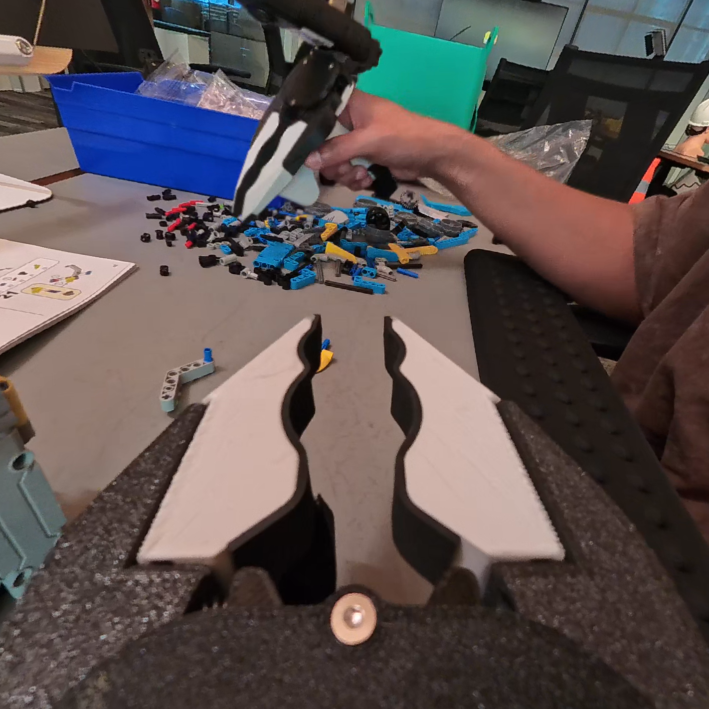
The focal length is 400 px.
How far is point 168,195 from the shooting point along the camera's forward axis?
500 millimetres

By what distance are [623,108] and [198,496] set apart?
155.0 centimetres

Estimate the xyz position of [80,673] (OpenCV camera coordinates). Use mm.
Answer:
(-34, 39, 50)

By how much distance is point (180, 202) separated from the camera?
504 millimetres

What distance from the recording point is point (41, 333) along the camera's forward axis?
0.27 meters

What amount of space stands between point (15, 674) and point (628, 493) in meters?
0.25

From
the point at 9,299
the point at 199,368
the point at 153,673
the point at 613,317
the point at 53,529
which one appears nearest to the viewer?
the point at 153,673

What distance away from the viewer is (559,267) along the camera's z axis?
0.43m

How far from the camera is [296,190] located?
37.9 cm

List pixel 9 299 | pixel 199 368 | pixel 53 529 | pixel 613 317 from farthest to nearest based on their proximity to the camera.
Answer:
pixel 613 317 → pixel 9 299 → pixel 199 368 → pixel 53 529

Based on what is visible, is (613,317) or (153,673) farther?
(613,317)

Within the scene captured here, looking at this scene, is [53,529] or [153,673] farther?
[53,529]

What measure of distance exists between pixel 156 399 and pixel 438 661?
9.13 inches

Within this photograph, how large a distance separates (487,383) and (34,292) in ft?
1.10

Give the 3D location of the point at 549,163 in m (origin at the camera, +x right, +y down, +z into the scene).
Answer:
(0.460, -0.453, 0.938)

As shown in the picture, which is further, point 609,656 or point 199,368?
point 199,368

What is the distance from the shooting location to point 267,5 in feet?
0.96

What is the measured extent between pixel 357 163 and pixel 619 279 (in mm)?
297

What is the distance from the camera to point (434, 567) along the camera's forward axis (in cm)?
7.3

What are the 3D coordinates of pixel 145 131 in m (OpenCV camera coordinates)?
(-0.251, -0.271, 0.491)

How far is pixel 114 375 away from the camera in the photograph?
0.819ft

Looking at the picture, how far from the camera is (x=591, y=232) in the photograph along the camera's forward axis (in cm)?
41.4
